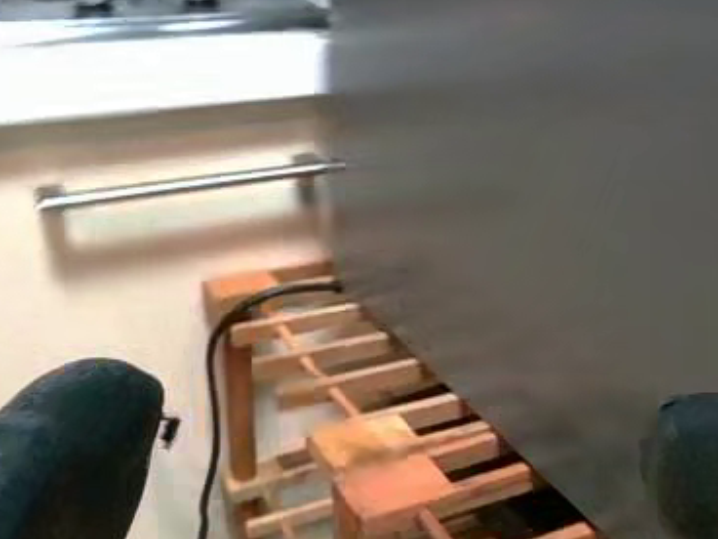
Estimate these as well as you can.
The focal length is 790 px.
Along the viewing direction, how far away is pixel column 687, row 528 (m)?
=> Pixel column 687, row 528 sits about 0.094 m away.
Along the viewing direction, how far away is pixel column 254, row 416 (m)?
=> Pixel column 254, row 416 sits about 0.616 m away.
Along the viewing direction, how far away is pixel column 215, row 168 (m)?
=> Pixel column 215, row 168 sits about 0.533 m away.
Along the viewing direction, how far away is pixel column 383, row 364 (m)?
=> Pixel column 383, row 364 sits about 0.542 m away.
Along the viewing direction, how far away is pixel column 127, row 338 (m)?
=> Pixel column 127, row 338 sits about 0.548 m away.
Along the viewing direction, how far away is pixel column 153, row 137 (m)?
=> Pixel column 153, row 137 sits about 0.507 m away.
